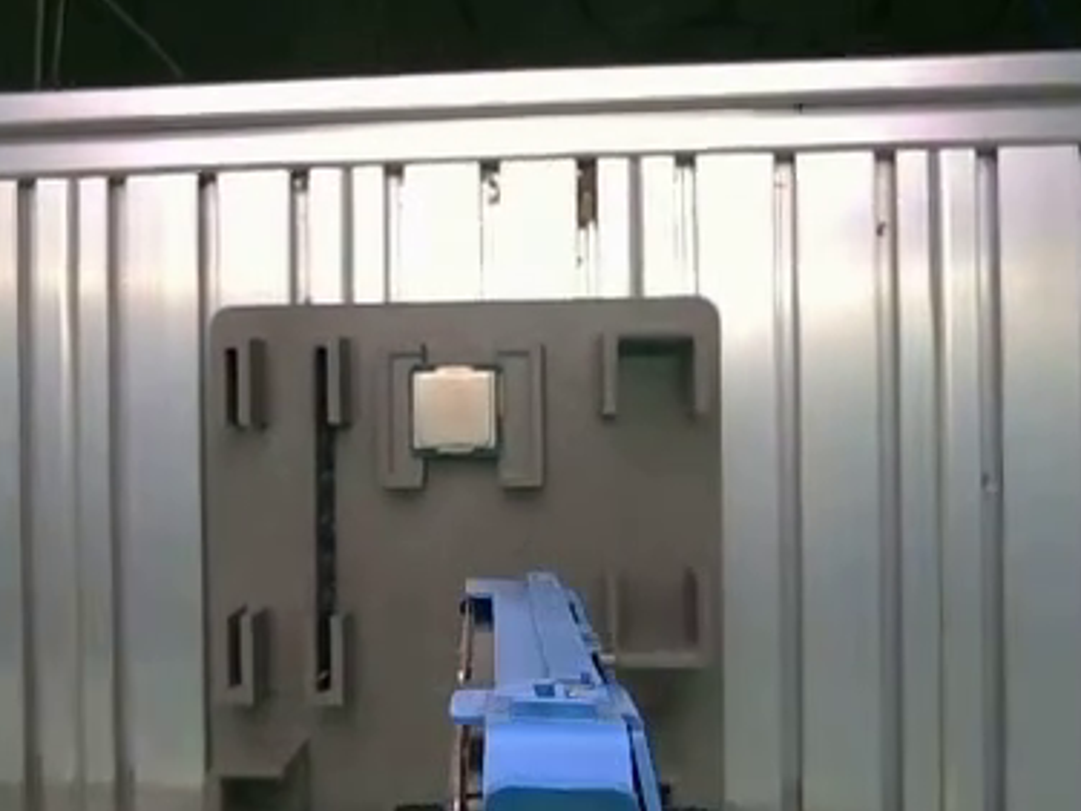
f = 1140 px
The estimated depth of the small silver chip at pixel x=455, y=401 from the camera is 45.0 centimetres.
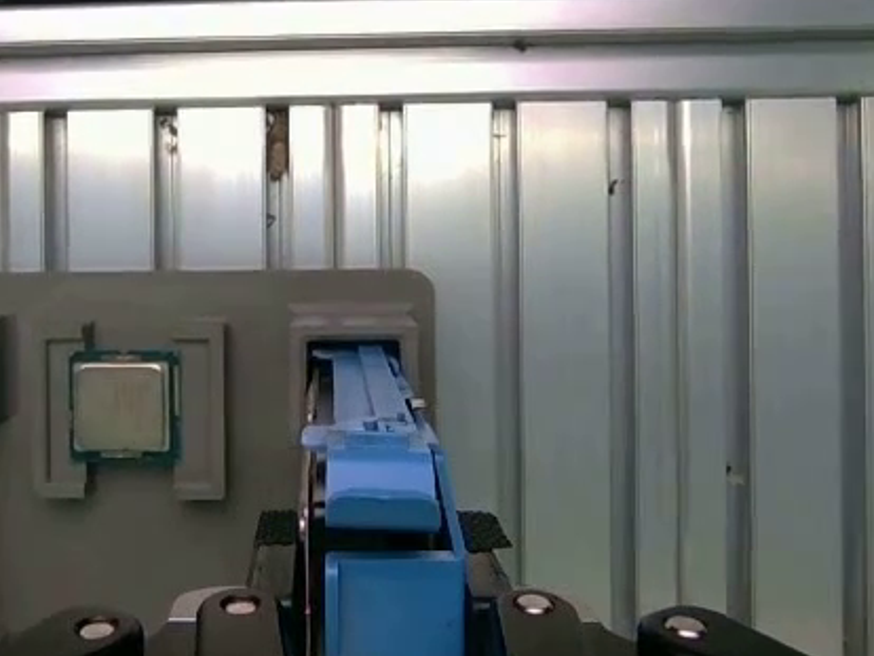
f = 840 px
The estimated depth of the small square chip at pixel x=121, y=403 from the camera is 27.6 centimetres.
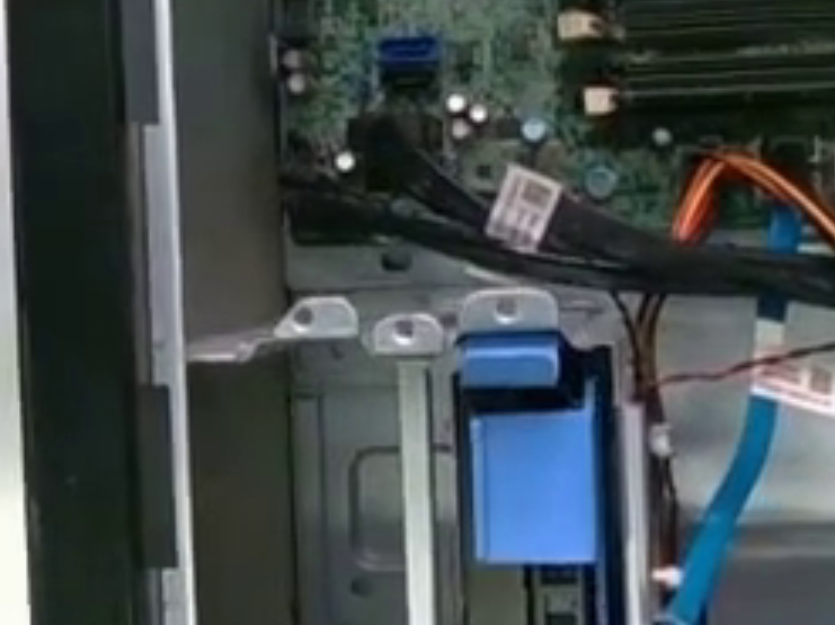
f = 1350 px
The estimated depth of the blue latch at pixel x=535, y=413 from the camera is 23.6 centimetres.
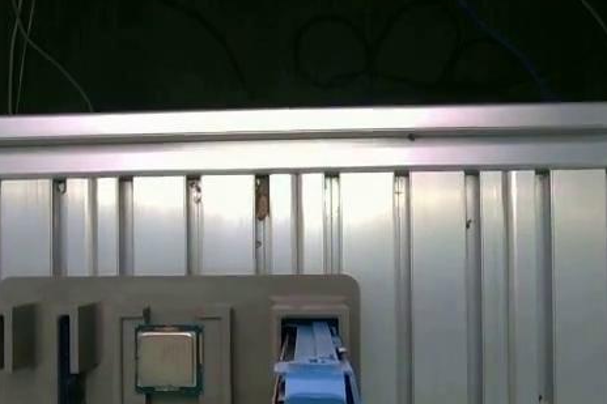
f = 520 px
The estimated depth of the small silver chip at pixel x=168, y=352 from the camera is 27.7 centimetres.
